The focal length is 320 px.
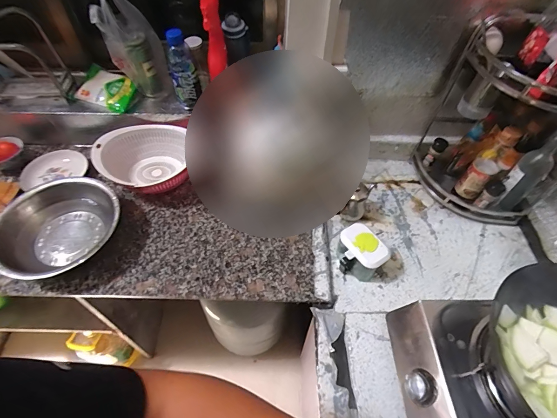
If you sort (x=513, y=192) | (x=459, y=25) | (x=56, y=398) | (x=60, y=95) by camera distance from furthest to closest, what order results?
(x=60, y=95)
(x=513, y=192)
(x=459, y=25)
(x=56, y=398)

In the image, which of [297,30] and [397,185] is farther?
[397,185]

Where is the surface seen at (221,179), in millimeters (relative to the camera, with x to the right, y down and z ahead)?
(-162, -84, 919)

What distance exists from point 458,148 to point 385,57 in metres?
0.35

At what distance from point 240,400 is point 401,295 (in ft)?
1.72

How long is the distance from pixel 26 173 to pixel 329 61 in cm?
85.3

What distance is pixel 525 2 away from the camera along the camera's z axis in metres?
0.68

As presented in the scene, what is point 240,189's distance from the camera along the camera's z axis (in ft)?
2.90

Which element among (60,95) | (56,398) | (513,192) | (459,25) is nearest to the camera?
(56,398)

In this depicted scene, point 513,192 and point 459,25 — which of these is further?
point 513,192

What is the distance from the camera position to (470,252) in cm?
83.2

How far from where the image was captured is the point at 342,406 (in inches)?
24.42

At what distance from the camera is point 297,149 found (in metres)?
0.78

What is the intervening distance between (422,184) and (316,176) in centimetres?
39.5

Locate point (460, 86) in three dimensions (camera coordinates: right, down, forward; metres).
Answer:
(0.449, -0.302, 0.797)

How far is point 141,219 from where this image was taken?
2.774 feet

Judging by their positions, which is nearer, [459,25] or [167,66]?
[459,25]

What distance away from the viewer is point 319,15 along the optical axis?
2.301 ft

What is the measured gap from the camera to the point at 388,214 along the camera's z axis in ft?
2.94

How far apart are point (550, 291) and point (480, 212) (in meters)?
0.39

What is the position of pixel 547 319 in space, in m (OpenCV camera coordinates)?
(0.447, 0.183, 0.537)

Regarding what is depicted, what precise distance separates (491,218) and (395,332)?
46.9 cm

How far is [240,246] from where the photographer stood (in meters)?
0.81
